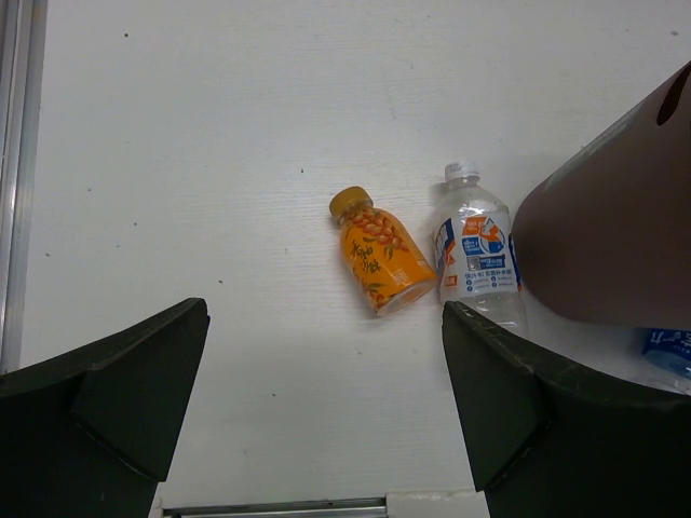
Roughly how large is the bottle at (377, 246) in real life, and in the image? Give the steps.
True size: about 11.9 cm
Endpoints: (344, 190), (410, 302)
Apparent size = sqrt((410 - 344)^2 + (302 - 190)^2) = 130 px
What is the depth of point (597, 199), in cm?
28.8
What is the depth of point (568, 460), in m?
0.07
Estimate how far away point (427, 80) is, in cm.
45.7
